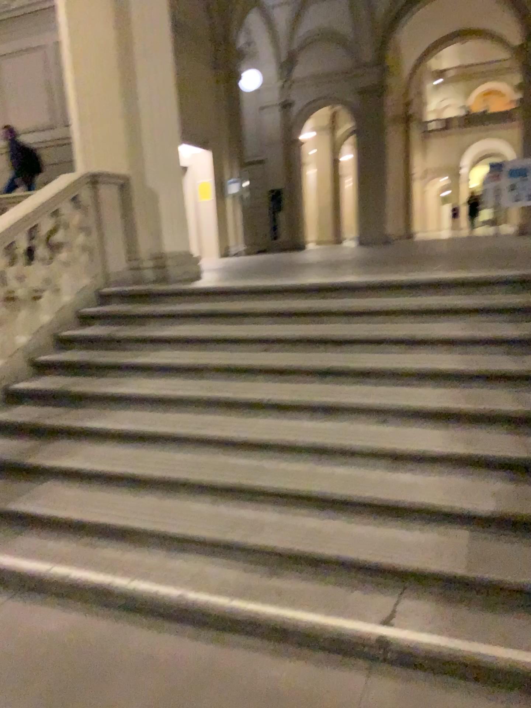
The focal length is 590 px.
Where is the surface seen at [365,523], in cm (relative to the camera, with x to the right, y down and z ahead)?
(47, 82, 273)

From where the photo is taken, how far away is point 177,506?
3.03m

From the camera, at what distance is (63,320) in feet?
16.2

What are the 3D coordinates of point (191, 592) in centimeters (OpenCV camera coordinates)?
(-33, 111, 264)

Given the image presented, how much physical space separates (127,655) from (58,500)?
1097mm

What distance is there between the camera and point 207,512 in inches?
117

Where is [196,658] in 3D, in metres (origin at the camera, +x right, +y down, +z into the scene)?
(-0.28, 1.27, 2.39)

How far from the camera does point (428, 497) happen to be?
2.77 metres

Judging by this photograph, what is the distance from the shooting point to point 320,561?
2.74m

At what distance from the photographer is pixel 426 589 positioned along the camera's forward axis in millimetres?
2479

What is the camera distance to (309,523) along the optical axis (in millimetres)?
2783

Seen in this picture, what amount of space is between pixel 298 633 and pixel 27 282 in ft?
11.1

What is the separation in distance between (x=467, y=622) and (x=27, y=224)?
4015 mm

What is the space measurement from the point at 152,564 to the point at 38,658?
2.02 feet

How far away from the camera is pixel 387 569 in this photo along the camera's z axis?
259 cm

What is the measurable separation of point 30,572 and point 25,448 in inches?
34.6

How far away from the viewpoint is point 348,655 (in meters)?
2.35
